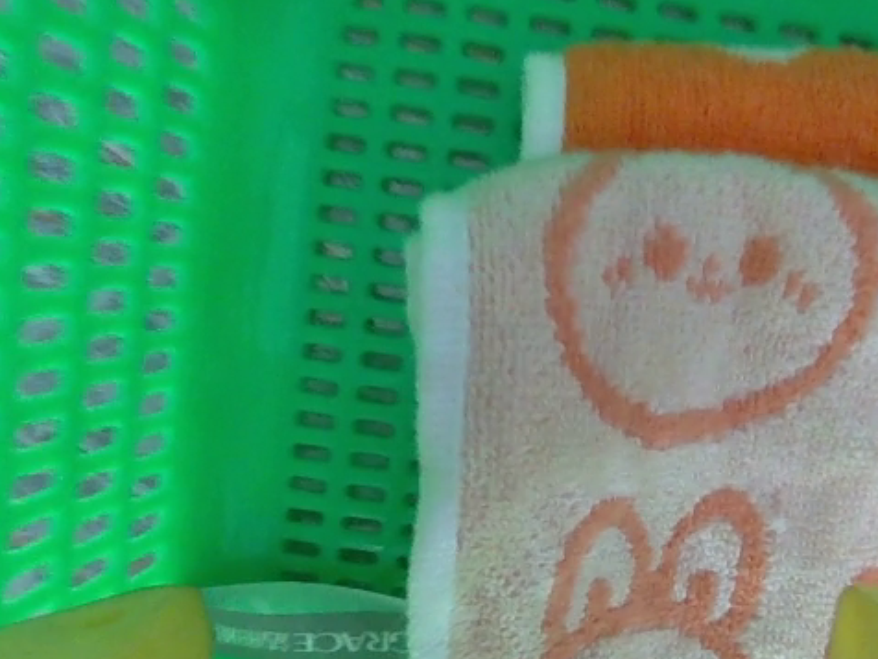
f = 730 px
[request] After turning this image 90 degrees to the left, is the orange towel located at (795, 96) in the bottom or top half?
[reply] top
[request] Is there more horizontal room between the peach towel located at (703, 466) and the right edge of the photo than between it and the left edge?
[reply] no
